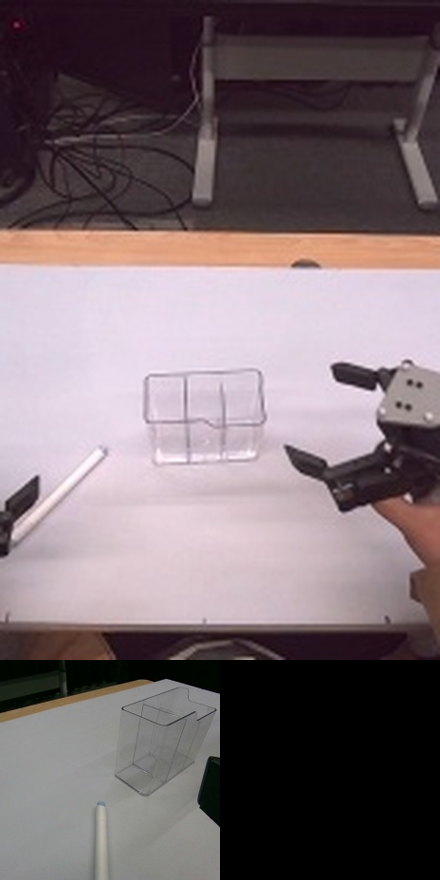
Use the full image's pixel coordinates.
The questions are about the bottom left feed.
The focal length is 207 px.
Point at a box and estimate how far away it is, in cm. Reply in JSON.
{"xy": [163, 744], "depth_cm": 22.1}
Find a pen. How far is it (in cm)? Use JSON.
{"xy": [99, 843], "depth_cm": 21.0}
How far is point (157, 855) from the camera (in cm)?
20.9
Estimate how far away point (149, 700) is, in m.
0.27
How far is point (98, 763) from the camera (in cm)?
33.2
